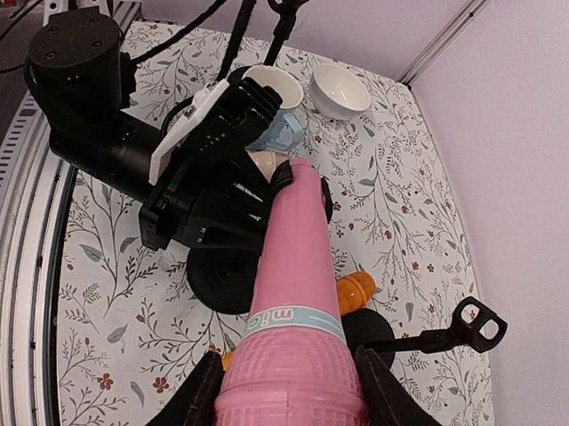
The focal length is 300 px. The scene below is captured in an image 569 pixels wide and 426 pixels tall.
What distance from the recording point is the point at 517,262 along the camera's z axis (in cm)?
46.2

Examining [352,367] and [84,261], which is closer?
[352,367]

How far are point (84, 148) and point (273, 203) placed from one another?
0.468 feet

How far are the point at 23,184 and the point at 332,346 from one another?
422 mm

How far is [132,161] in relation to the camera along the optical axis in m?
0.190

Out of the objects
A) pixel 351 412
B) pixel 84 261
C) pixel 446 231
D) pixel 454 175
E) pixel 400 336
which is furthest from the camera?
pixel 454 175

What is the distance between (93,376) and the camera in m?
0.250

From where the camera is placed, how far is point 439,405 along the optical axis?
0.383 meters

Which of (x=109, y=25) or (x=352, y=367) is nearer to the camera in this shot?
(x=352, y=367)

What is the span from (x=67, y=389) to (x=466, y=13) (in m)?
1.019

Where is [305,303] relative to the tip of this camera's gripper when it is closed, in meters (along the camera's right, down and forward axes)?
(0.005, -0.022, 0.002)

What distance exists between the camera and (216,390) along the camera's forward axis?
0.076 metres

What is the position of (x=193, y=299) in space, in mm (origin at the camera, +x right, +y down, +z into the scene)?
(-107, 103, 331)

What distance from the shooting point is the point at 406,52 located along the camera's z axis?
70.8 centimetres

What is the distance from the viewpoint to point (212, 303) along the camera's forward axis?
326 millimetres

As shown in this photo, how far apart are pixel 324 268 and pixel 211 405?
0.068 meters

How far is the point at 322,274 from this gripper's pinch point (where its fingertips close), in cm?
3.7

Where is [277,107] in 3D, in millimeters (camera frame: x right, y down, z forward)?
(-4, -52, 146)

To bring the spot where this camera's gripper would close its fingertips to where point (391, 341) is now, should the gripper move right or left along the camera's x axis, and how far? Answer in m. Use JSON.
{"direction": "right", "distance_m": 0.123}

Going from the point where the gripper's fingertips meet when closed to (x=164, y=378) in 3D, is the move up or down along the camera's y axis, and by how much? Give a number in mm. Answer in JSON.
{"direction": "down", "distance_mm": 132}

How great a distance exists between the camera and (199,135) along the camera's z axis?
0.146 meters

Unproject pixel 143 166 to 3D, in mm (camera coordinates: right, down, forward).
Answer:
(-98, -31, 191)

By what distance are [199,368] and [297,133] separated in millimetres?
323

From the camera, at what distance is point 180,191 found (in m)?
0.183

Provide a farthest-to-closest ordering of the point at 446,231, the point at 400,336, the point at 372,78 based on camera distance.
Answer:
1. the point at 372,78
2. the point at 446,231
3. the point at 400,336

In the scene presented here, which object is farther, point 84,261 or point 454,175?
point 454,175

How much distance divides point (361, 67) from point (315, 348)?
83.5cm
